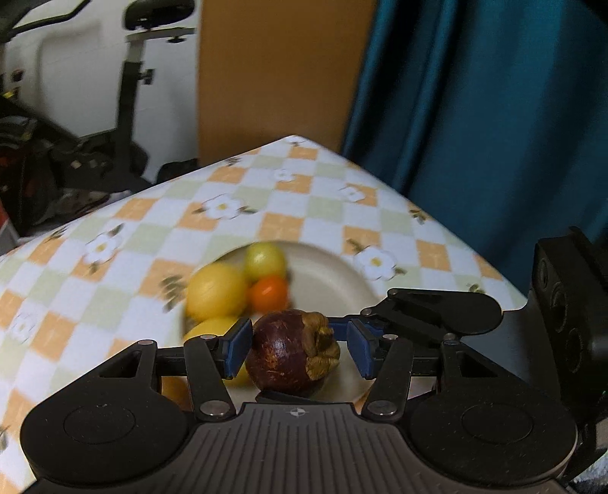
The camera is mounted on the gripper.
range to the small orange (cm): 24.8
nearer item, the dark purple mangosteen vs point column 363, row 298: dark purple mangosteen
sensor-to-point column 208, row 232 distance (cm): 34.7
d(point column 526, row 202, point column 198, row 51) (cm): 60.7
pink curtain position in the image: No pink curtain in this image
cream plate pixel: column 334, row 274
